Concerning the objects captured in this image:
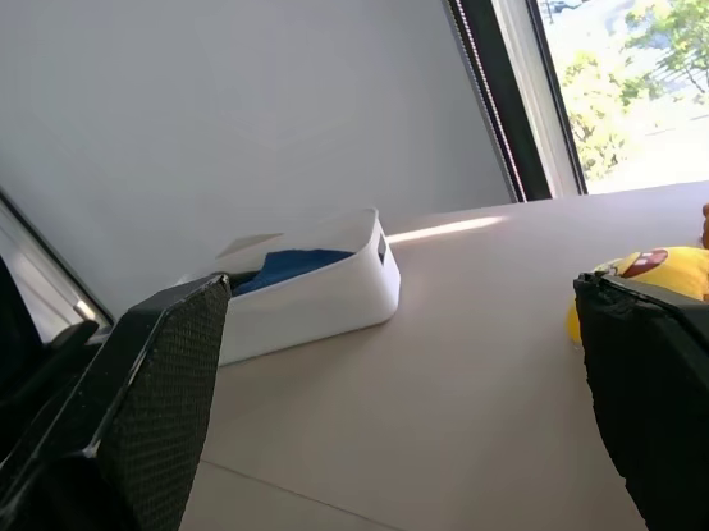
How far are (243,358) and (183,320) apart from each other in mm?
469

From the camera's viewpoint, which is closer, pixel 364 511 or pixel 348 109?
pixel 364 511

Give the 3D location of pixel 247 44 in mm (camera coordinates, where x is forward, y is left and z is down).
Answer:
(829, 177, -369)

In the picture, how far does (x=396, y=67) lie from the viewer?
0.763 meters

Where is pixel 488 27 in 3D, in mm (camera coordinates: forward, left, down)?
(643, -173, -307)

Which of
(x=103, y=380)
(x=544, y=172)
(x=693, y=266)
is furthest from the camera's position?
(x=544, y=172)

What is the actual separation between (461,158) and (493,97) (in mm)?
132

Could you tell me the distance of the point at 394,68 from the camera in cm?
76.5

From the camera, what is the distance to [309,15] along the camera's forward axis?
772 mm

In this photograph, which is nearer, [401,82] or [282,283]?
[282,283]

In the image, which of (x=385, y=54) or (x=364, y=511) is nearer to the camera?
(x=364, y=511)

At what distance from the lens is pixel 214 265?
0.639m

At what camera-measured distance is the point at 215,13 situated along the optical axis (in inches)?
32.59

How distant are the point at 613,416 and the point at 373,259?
14.07 inches

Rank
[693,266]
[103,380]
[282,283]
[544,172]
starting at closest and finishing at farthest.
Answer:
[103,380]
[693,266]
[282,283]
[544,172]

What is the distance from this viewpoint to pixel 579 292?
100mm

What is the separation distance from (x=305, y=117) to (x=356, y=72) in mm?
121

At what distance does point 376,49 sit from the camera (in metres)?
0.757

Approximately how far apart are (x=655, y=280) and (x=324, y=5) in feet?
2.172

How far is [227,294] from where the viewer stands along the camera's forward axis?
106 mm

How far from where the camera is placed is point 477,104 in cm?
69.4

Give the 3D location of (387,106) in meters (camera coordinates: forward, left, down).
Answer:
(0.793, -0.052, -0.251)

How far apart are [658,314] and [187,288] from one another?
75mm
